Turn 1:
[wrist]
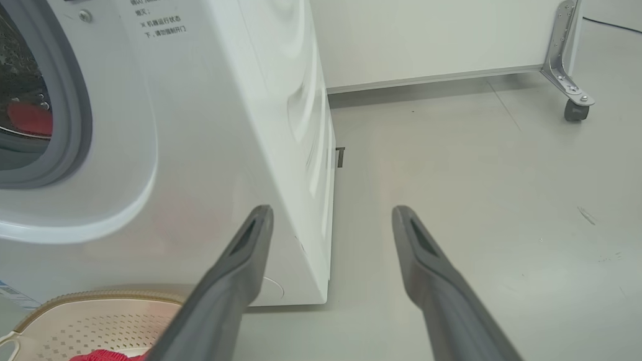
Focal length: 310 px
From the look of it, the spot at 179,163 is 27.1 centimeters from the camera.
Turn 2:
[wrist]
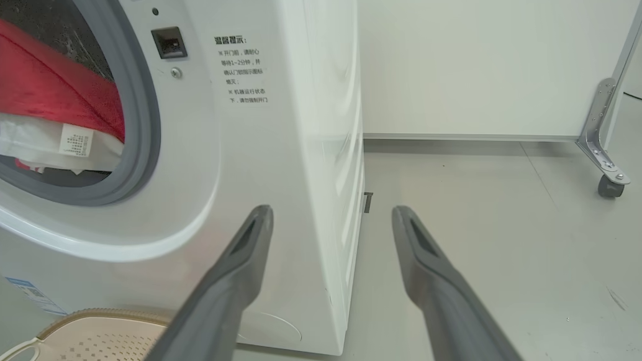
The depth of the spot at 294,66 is 20.9 centimeters.
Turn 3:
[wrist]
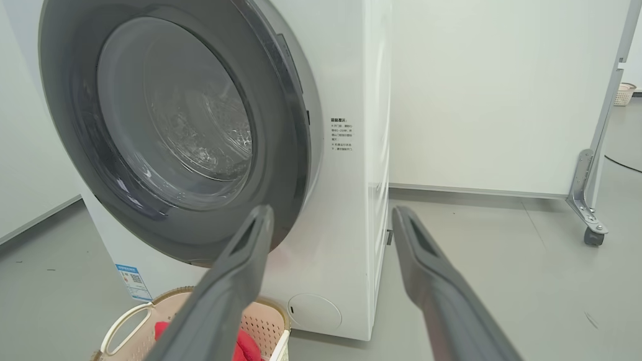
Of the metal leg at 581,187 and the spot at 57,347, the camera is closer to the spot at 57,347.
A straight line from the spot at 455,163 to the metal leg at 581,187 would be 36.9 centimeters long.
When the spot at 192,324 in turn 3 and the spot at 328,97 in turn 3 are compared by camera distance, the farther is the spot at 328,97 in turn 3.
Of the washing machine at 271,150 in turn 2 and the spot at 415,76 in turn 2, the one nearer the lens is the washing machine at 271,150 in turn 2.
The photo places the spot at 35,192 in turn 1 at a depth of 33.1 centimeters.
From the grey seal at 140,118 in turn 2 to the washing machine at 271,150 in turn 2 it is 12.0 centimeters.
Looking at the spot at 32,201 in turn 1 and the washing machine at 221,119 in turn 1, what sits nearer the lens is the washing machine at 221,119 in turn 1.
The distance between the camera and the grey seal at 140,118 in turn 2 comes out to 26.2 centimeters.
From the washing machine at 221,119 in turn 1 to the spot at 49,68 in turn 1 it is 13.9 centimeters.
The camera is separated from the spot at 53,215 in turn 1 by 35.1 centimeters.
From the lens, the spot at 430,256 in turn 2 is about 8.7 centimeters away.
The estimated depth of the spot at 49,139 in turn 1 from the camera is 30.9 centimeters.
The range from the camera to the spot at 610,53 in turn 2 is 63.9 centimeters.
